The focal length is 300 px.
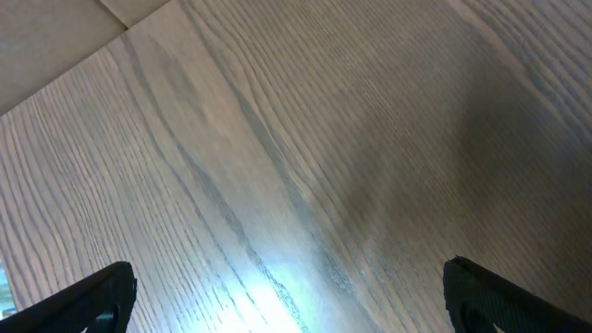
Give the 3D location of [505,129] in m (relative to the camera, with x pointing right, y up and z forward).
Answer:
(0.152, 0.028, 0.218)

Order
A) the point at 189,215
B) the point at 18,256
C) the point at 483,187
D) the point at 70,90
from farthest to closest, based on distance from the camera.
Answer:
the point at 70,90, the point at 18,256, the point at 189,215, the point at 483,187

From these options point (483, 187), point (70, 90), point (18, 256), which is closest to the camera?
point (483, 187)

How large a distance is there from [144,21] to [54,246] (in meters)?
0.225

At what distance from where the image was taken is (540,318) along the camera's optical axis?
0.190 ft

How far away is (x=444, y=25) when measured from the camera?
241 mm

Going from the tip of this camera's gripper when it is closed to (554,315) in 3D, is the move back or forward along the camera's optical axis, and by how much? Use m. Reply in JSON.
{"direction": "back", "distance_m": 0.037}

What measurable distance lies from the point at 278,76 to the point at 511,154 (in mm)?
189

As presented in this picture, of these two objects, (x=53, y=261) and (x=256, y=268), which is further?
(x=53, y=261)

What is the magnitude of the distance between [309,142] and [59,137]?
24.0 cm

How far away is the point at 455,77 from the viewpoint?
9.12 inches

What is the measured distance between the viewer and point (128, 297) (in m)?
0.093

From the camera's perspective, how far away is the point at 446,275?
0.305ft

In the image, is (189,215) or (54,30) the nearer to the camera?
(189,215)

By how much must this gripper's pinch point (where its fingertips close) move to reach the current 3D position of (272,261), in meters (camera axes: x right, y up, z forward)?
(-0.018, -0.038, 0.133)

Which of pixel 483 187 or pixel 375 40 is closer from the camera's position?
pixel 483 187

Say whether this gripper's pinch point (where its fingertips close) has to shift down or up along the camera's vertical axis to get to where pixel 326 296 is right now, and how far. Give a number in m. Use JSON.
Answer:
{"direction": "down", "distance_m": 0.060}

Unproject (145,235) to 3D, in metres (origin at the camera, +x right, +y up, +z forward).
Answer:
(-0.127, -0.057, 0.250)

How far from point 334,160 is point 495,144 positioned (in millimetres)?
118

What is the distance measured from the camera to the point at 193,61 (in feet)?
0.899

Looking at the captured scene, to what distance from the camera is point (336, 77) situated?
248mm

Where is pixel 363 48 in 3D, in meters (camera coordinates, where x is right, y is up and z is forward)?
(0.054, 0.099, 0.249)

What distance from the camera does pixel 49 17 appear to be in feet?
0.844

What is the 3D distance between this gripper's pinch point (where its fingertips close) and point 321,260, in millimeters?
133

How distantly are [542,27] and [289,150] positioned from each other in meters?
0.217

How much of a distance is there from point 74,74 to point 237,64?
6.71 inches

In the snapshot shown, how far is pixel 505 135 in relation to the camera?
217 mm
